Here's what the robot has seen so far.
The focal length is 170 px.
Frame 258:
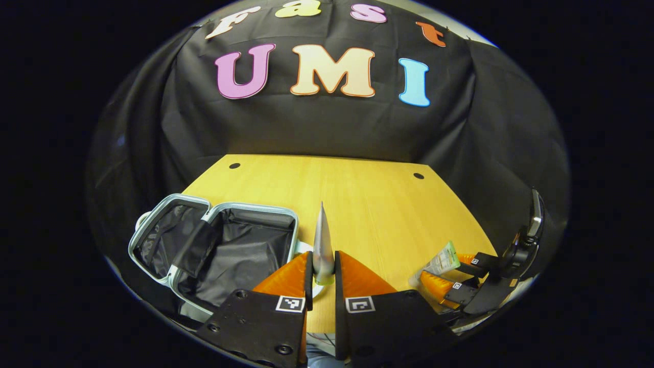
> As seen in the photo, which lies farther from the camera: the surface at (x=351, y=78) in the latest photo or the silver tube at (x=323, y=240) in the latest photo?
The surface at (x=351, y=78) in the latest photo.
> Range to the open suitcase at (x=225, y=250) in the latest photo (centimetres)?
~29.6 cm.
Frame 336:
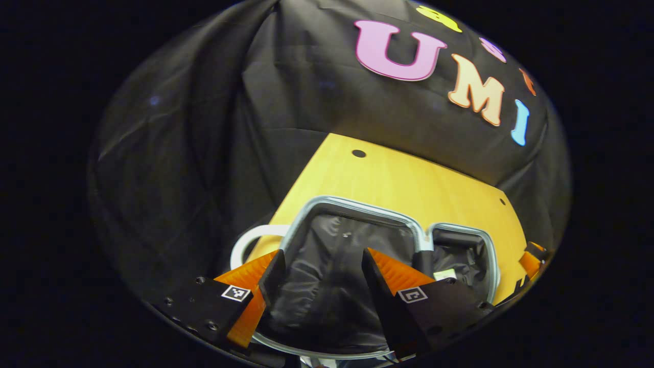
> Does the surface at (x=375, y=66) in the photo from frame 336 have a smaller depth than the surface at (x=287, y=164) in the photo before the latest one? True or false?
True.
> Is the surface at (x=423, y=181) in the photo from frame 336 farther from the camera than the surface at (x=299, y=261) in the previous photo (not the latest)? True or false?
True.
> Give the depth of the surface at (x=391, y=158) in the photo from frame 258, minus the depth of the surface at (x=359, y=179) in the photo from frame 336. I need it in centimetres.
32.5 cm.
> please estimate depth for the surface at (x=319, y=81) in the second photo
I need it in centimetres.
~46.7 cm.
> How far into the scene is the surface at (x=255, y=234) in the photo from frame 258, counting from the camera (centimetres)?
~34.9 cm.
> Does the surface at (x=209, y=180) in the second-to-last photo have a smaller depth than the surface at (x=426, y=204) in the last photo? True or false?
False.
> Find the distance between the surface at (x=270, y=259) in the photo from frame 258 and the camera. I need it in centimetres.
~29.4 cm.
